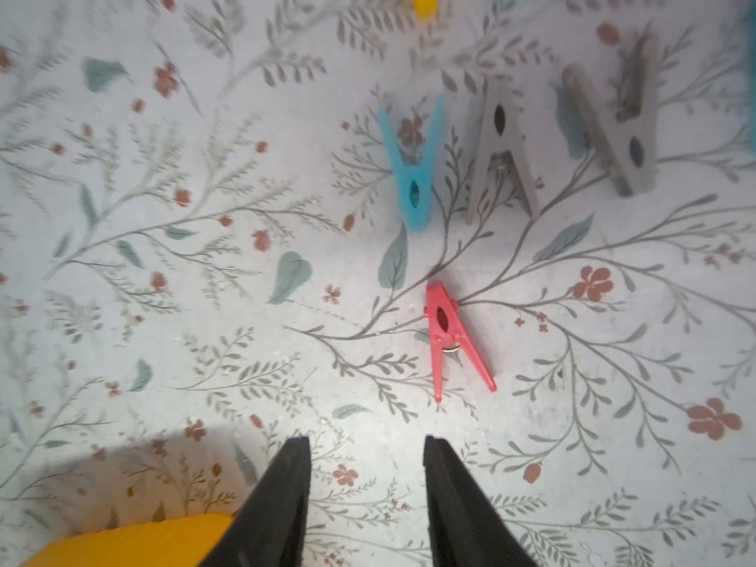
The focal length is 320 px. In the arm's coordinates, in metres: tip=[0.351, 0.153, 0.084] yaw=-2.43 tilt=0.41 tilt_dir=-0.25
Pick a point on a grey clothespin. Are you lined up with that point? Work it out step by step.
Grey clothespin: at (619, 128)
Spot straight below the gripper: (402, 358)
Error right in the picture ≈ 0.085 m
Error up in the picture ≈ 0.101 m
Picture right, in the arm's axes = (cos(yaw), sin(yaw)) = (cos(-2.43), sin(-2.43)) = (-0.757, -0.653)
Picture up, in the arm's axes = (-sin(yaw), cos(yaw)) = (0.653, -0.757)
Move = error right × picture right + error up × picture up = 0.085 × (-0.757, -0.653) + 0.101 × (0.653, -0.757) = (0.002, -0.132) m
Goal = tip + move = (0.351, 0.153) + (0.002, -0.132) = (0.353, 0.021) m
Length of the move = √(0.002² + (-0.132)²) = 0.132 m
Lined up (within 0.02 m)? 0.132 ≥ 0.02, so no
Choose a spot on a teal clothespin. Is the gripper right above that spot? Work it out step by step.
Teal clothespin: at (411, 176)
Spot straight below the gripper: (402, 358)
Error right in the picture ≈ 0.004 m
Error up in the picture ≈ 0.088 m
Picture right, in the arm's axes = (cos(yaw), sin(yaw)) = (cos(-2.43), sin(-2.43)) = (-0.757, -0.653)
Picture up, in the arm's axes = (-sin(yaw), cos(yaw)) = (0.653, -0.757)
Move = error right × picture right + error up × picture up = 0.004 × (-0.757, -0.653) + 0.088 × (0.653, -0.757) = (0.054, -0.069) m
Goal = tip + move = (0.351, 0.153) + (0.054, -0.069) = (0.405, 0.084) m
Length of the move = √(0.054² + (-0.069)²) = 0.088 m
Lined up (within 0.02 m)? 0.088 ≥ 0.02, so no
